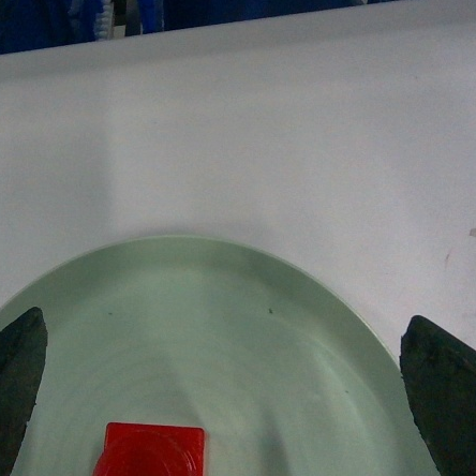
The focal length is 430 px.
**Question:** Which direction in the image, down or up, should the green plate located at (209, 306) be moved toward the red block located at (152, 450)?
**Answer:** Down.

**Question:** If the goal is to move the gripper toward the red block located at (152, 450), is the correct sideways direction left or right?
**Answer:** Left.

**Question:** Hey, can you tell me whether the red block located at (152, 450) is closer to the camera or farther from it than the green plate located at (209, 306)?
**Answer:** Closer.

